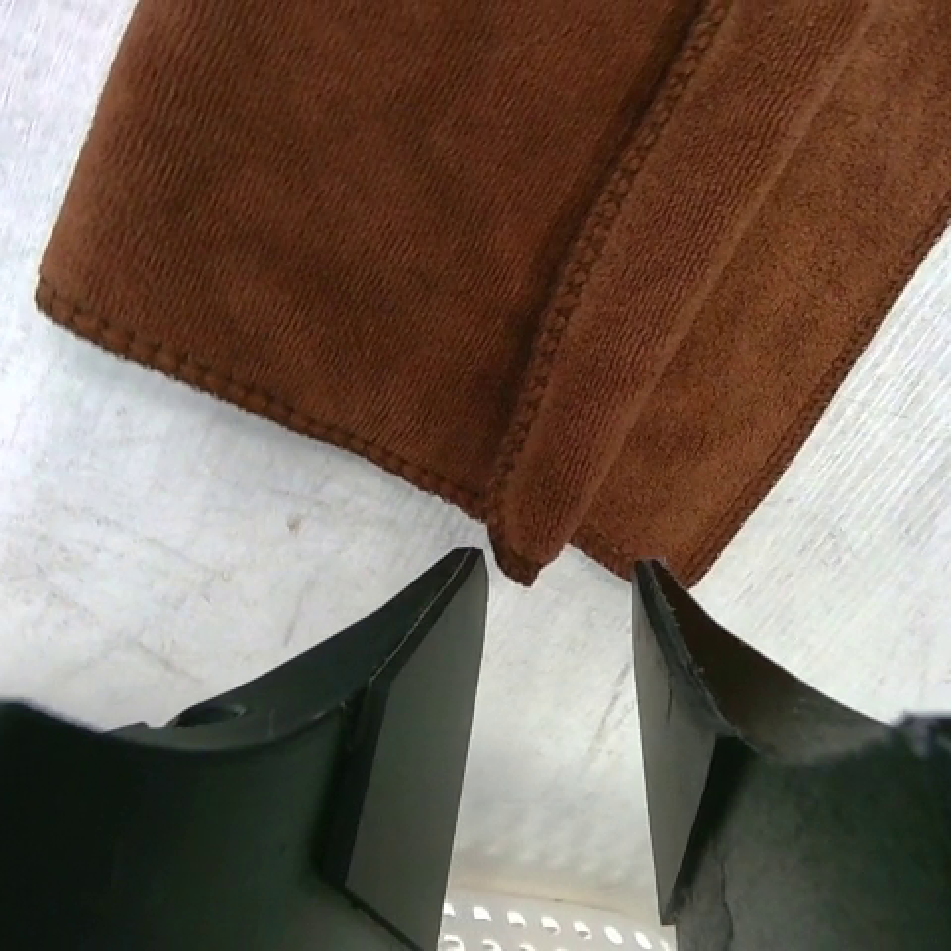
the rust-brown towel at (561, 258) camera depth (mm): 154
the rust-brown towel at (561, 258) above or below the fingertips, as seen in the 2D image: above
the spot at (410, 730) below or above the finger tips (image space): below
